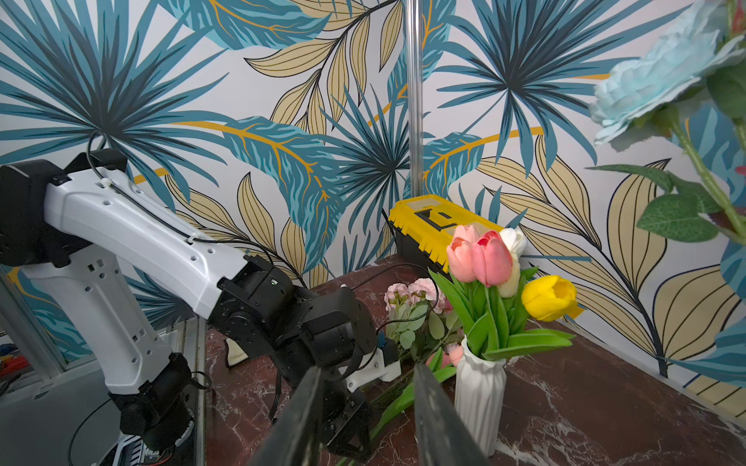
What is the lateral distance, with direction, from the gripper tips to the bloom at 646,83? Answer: right 17.8 centimeters
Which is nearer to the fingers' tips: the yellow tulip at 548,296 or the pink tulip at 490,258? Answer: the pink tulip
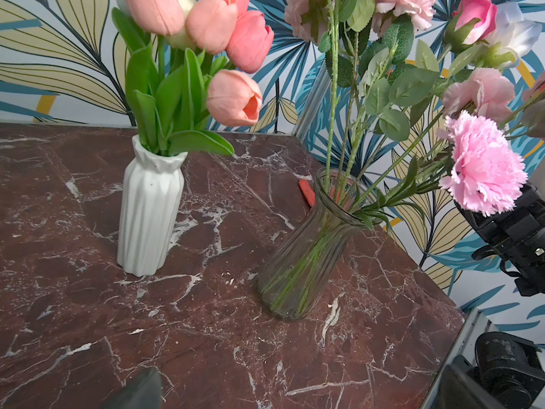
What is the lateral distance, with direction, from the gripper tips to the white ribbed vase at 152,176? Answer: left 15.4 centimeters
